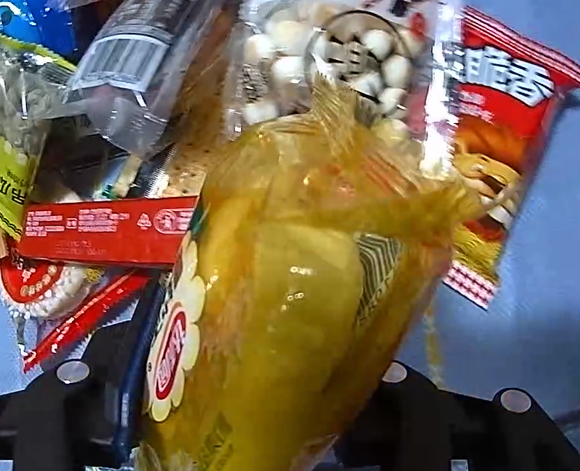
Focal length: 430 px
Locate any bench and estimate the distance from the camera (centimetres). I can't see the bench here.
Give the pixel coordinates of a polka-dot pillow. There isn't a polka-dot pillow in this view.
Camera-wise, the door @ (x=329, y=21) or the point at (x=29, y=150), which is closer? I don't see a door.
Point to a yellow snack packet, then give the depth in centimetres. (x=274, y=335), 5.2 cm
